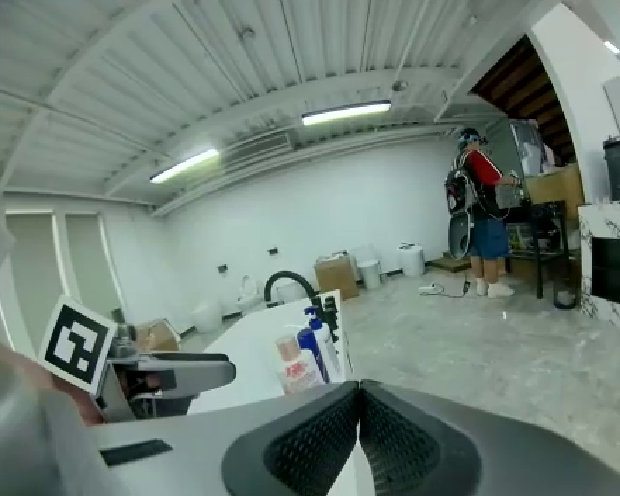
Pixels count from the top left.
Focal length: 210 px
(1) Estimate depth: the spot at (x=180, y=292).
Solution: It's 436.8 cm away.
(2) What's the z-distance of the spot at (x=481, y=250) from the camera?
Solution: The camera is 155.5 cm from the spot at (x=481, y=250).
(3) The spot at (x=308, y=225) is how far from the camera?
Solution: 404.0 cm or so.
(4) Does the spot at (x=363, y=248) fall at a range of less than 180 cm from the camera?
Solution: no
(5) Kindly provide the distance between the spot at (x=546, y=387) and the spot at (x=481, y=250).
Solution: Approximately 134.2 cm.
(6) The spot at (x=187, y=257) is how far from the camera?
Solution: The spot at (x=187, y=257) sits about 434.8 cm away.
